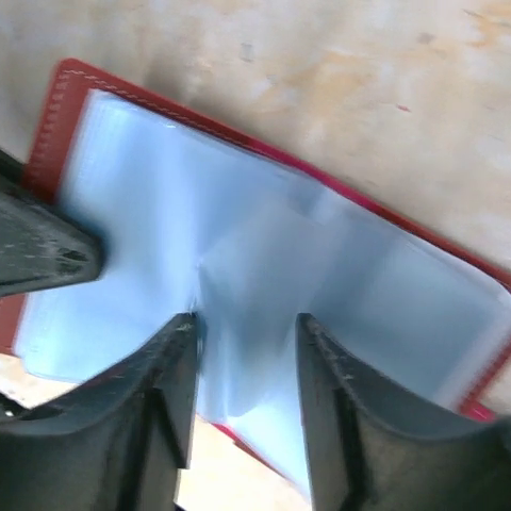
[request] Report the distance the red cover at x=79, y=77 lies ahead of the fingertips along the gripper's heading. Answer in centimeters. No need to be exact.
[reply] 4 cm ahead.
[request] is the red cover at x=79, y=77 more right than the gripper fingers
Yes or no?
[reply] No.
